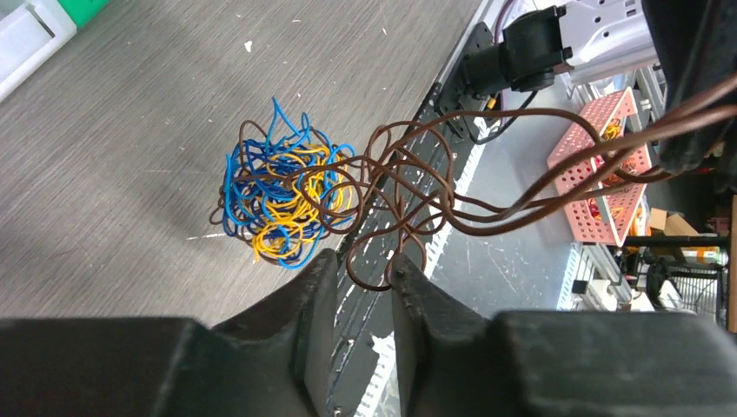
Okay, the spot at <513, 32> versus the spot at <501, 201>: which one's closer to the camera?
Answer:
the spot at <513, 32>
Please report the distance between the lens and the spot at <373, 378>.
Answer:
0.412 m
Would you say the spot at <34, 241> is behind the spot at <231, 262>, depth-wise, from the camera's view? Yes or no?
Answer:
no
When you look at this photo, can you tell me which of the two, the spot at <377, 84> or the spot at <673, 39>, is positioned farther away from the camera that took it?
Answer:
the spot at <377, 84>
